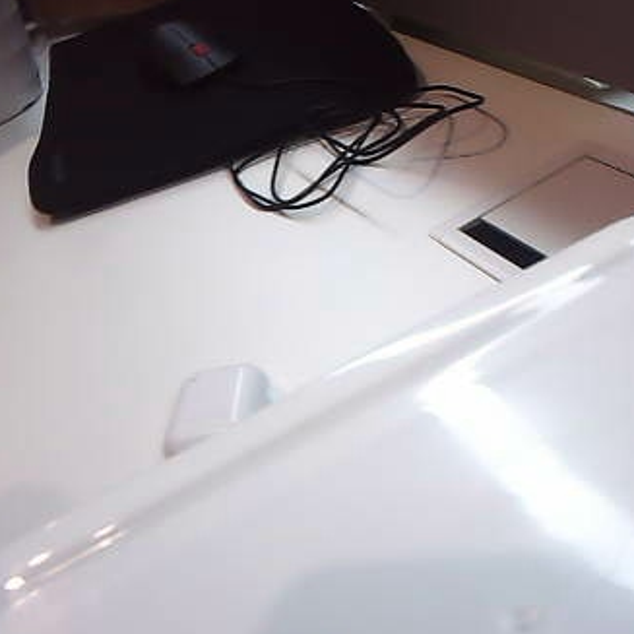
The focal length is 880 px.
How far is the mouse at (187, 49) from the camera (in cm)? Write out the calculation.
Real size: about 4.7 cm
Edges: (163, 74), (204, 33)
Size in the image = sqrt((204 - 163)^2 + (74 - 33)^2) = 58 px
Depth = focal length * real size / size in the image = 880 * 4.7 / 58 = 71.3 cm
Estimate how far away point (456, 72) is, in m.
0.632
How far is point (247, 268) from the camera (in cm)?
51.1
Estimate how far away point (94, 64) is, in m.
0.765
